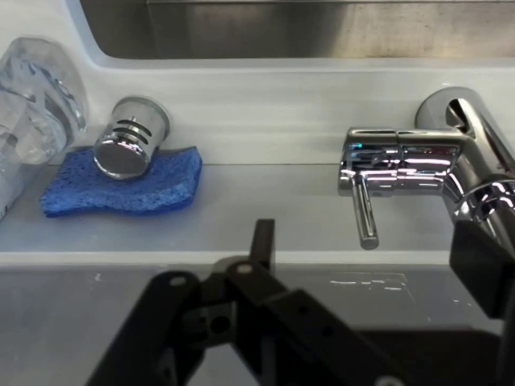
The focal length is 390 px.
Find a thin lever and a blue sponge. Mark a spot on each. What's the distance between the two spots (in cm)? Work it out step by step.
Thin lever: pixel (359, 189), depth ≈ 25.3 cm
Blue sponge: pixel (80, 192), depth ≈ 29.6 cm
Difference across the image ≈ 20.2 cm
Depth difference = 29.6 - 25.3 = 4.3 cm
Total distance = √(difference across the image² + depth difference²) = √(20.2² + 4.3²) = 20.7 cm
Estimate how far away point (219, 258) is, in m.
0.29
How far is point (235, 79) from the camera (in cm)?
30.2
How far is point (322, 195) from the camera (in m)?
0.33
